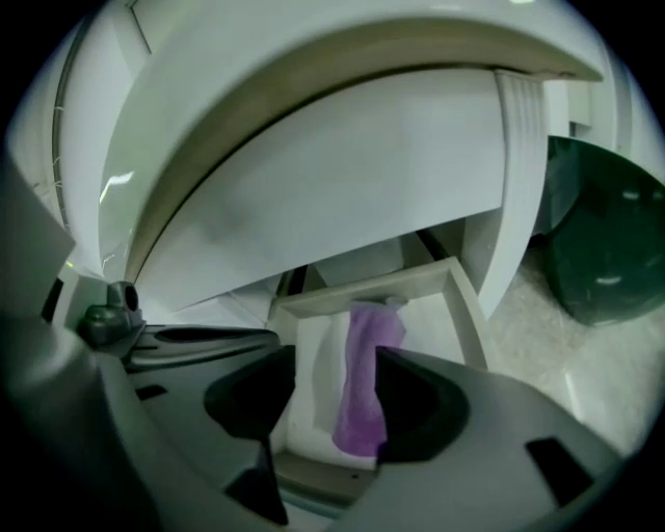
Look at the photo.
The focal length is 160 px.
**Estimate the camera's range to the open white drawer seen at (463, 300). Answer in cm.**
12.6 cm

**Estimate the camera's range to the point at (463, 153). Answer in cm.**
6.0 cm

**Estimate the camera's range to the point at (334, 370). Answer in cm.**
18.8 cm

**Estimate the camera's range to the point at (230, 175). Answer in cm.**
7.2 cm

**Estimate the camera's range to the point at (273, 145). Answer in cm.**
6.3 cm

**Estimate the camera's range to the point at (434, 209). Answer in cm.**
8.6 cm

